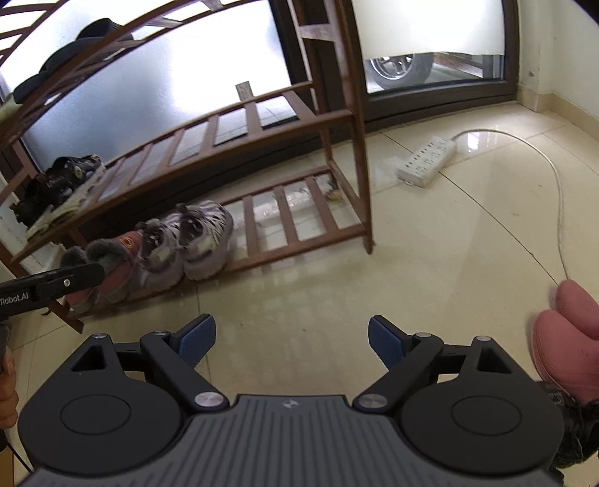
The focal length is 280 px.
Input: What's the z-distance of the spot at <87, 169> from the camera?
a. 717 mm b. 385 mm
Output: b.
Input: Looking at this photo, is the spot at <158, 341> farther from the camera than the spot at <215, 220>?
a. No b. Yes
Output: a.
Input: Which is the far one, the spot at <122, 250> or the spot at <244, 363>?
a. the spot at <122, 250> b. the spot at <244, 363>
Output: a.
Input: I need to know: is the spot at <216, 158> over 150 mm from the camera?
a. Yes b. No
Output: a.
